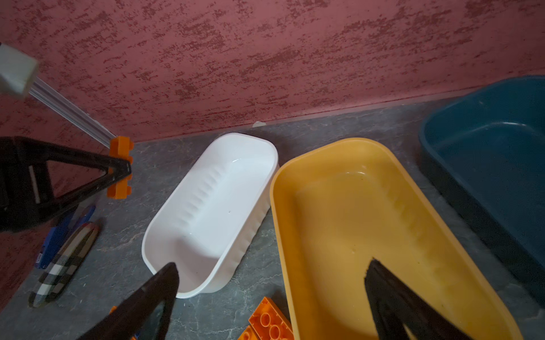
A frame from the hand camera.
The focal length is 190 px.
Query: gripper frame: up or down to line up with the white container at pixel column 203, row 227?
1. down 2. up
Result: 1
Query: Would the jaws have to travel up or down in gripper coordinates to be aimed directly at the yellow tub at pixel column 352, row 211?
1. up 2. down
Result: 2
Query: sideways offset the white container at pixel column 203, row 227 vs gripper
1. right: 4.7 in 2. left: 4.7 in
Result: 2
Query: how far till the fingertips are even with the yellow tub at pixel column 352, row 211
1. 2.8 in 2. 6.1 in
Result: 2
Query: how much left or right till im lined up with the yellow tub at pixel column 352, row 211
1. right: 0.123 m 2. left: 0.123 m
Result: 1
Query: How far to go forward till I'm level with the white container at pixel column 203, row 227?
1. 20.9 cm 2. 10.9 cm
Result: 1
